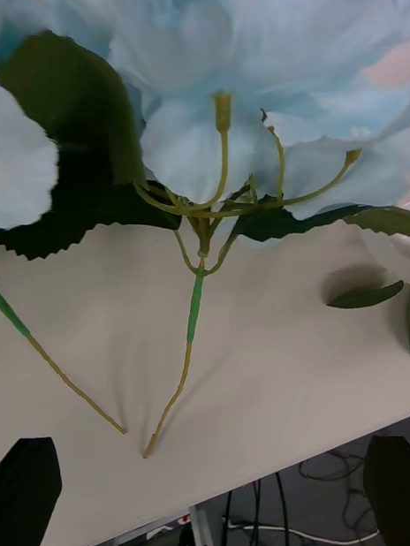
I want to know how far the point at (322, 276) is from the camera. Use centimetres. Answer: 21.6 centimetres
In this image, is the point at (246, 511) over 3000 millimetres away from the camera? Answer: No
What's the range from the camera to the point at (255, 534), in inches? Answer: 56.8 inches
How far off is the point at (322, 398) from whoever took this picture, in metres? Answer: 0.257 metres
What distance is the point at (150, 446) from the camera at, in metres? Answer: 0.275 metres
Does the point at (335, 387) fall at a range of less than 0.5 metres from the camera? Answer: Yes
